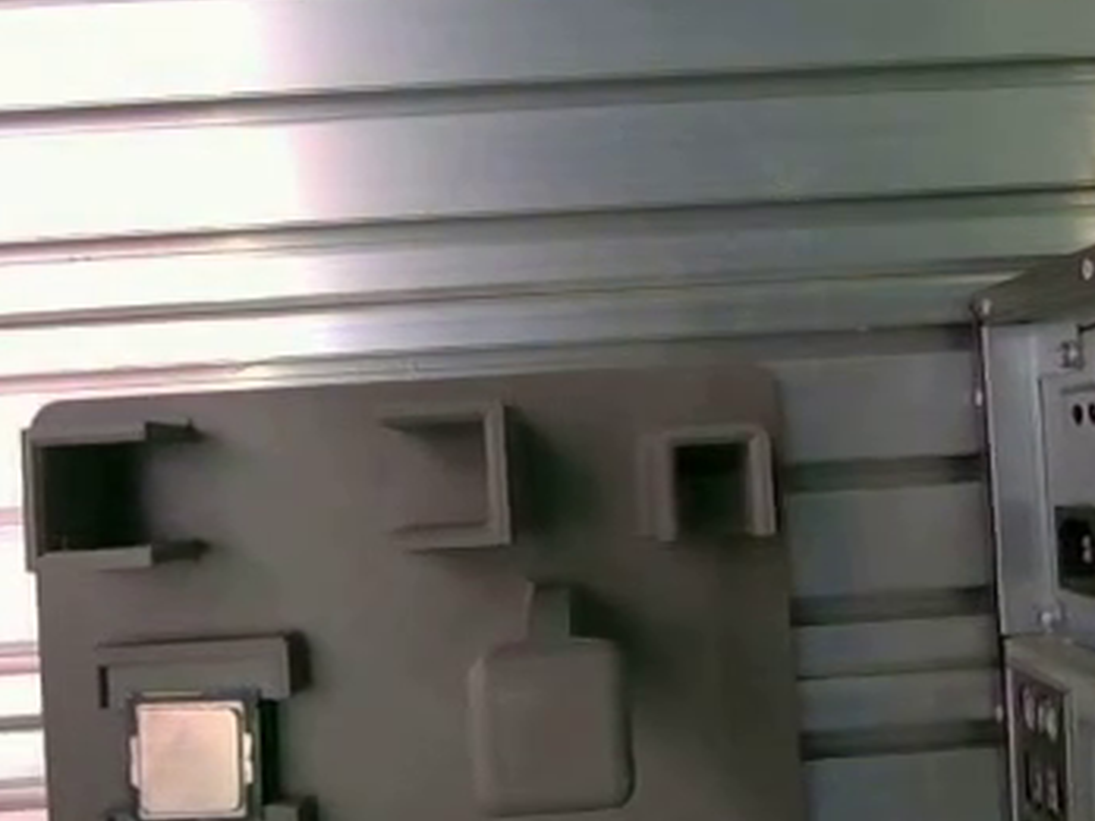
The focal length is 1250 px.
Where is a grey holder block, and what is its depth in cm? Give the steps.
Pixel: (703, 476)
Endpoints: (639, 487), (771, 479)
Size in pixels = √((771 − 639)² + (487 − 479)²) = 132 px
Physical size ≈ 3.5 cm
Distance = focal length × physical size ÷ size in pixels = 1250 × 3.5 ÷ 132 = 33.1 cm
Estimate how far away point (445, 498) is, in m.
0.364
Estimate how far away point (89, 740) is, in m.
0.358
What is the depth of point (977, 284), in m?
0.377
